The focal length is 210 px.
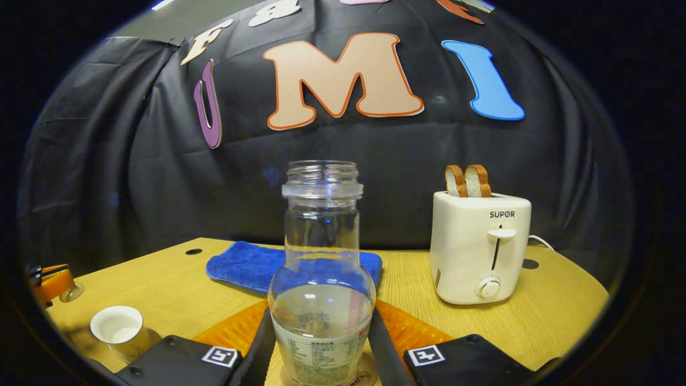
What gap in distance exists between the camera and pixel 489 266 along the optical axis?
192mm

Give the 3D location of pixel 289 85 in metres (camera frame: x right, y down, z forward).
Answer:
(-0.126, -0.311, 0.440)

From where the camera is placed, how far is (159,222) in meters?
0.683

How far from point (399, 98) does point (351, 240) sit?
16.61 inches

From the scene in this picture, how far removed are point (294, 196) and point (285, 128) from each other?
0.424 m

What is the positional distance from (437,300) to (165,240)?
1.110m

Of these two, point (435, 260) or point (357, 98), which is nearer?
point (435, 260)

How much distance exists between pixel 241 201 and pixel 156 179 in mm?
583

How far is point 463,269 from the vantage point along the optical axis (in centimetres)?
21.2

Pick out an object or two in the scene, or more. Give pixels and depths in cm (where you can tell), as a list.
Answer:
- white toaster (479,246): 20.1 cm
- uncapped bottle (321,285): 9.0 cm
- teacup (117,327)

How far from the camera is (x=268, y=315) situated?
3.91 inches

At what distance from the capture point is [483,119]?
0.360 m

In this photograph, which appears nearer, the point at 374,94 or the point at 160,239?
the point at 374,94

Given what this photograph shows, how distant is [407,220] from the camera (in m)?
0.451

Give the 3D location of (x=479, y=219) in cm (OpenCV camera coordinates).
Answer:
(16.3, 3.0, 20.2)

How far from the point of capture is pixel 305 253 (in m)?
0.093

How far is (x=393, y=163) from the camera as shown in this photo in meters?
0.431

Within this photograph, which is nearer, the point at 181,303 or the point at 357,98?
the point at 181,303
